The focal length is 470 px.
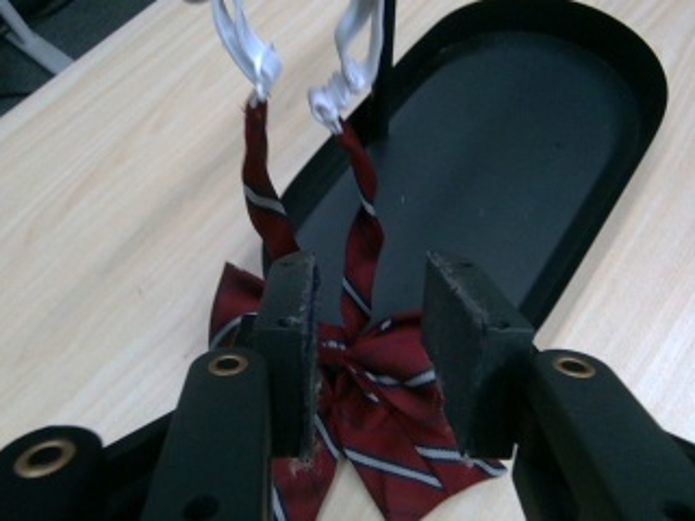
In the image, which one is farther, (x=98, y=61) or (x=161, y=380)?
(x=98, y=61)

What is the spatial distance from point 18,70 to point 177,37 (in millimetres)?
1343

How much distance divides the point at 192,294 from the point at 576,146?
0.258 metres

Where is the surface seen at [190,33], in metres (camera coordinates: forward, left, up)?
(0.379, 0.129, 0.186)

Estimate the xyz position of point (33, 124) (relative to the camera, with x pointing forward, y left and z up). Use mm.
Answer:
(347, 238, 103)

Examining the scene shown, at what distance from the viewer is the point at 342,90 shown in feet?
0.479

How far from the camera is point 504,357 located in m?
0.076

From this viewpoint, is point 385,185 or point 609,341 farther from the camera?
point 385,185

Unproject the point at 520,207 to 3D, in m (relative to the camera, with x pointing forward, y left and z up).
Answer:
(0.289, -0.104, 0.032)

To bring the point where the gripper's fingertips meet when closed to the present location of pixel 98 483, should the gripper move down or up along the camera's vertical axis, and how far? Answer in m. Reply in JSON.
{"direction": "down", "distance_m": 0.020}

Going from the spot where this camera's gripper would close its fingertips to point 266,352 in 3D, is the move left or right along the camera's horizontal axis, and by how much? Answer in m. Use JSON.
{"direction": "left", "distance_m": 0.018}

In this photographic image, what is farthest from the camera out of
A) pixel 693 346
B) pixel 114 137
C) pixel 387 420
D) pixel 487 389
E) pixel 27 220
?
pixel 114 137

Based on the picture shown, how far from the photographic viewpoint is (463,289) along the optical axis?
8.8 cm

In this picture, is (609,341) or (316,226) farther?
(316,226)

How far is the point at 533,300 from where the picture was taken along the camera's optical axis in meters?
0.263

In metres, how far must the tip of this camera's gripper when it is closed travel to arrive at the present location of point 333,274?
0.164

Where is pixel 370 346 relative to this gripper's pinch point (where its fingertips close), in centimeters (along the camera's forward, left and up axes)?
(9.3, -0.4, -3.0)

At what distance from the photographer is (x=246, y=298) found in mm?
232

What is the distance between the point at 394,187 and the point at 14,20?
1.560m

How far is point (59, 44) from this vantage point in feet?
4.532

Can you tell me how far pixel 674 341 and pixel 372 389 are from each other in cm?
16.6

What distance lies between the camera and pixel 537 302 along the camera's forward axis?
0.262 meters

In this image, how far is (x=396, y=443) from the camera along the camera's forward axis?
0.223 metres

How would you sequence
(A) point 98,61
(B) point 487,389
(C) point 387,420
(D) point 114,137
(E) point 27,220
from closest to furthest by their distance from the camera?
1. (B) point 487,389
2. (C) point 387,420
3. (E) point 27,220
4. (D) point 114,137
5. (A) point 98,61

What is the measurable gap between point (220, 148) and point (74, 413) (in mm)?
188

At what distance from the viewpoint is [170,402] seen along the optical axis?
0.250 m

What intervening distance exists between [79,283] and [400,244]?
19.9cm
